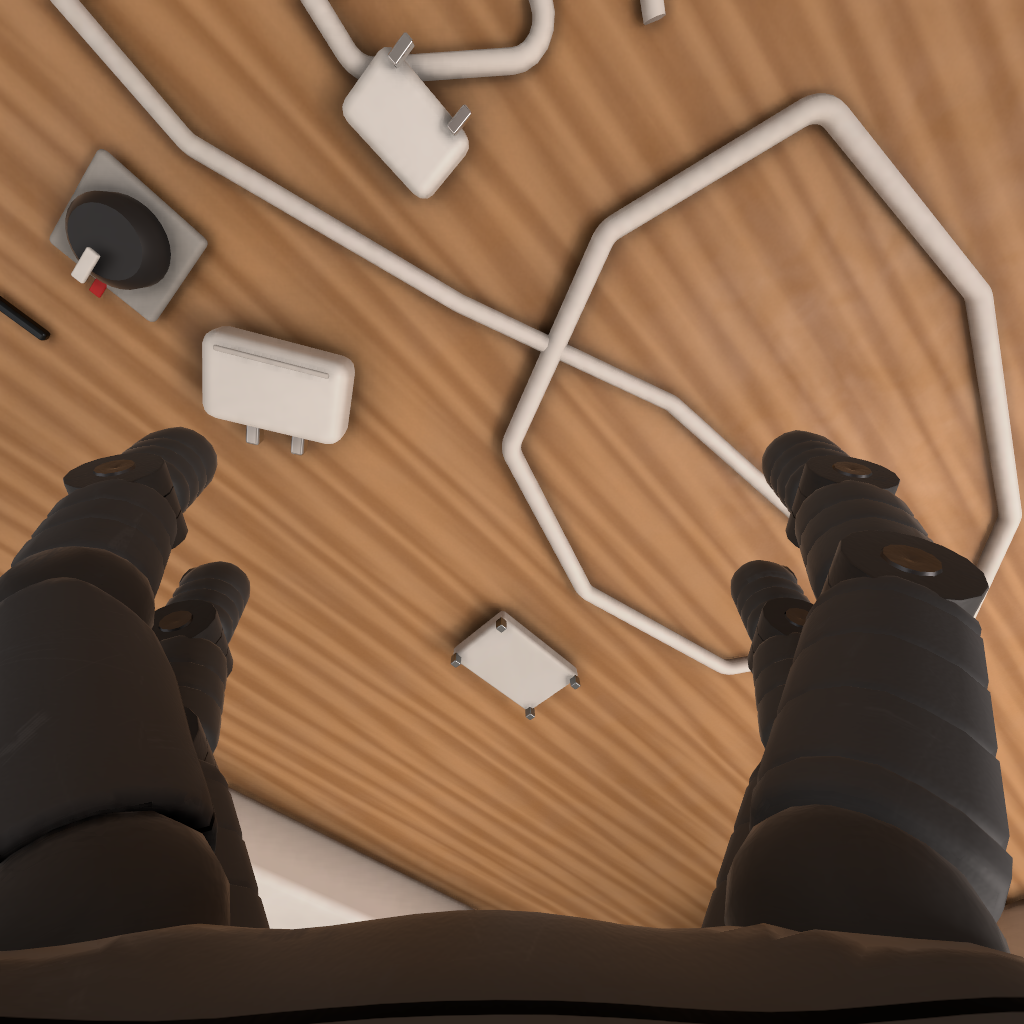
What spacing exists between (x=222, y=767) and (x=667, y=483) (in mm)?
464

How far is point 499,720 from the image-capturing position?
461 mm

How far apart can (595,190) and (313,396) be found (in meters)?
0.185

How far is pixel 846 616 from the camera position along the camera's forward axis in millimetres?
65

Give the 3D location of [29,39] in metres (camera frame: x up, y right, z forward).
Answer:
(0.215, -0.219, 0.241)

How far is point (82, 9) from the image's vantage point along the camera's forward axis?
0.758 feet

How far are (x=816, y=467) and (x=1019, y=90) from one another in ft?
1.016

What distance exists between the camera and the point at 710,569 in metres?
0.389

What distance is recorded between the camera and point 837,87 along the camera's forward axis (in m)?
0.255

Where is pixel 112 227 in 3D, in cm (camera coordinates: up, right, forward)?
(13.7, -19.2, 25.6)

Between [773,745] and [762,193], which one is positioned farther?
[762,193]

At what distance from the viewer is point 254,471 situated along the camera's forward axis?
13.59 inches

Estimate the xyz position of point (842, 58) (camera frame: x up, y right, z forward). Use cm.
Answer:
(21.3, 15.5, 25.0)

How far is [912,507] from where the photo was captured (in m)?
0.367

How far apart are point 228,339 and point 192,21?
136 millimetres

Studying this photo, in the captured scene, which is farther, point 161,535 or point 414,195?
point 414,195

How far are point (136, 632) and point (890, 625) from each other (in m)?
0.089

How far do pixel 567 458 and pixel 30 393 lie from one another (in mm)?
328

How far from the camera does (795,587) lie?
0.133m

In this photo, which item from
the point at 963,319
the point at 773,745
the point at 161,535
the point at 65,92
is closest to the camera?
the point at 773,745

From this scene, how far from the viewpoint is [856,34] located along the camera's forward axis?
0.246 meters

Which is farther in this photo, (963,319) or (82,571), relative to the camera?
(963,319)

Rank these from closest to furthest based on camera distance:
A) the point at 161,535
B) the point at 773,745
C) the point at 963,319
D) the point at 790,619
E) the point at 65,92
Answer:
the point at 773,745
the point at 161,535
the point at 790,619
the point at 65,92
the point at 963,319
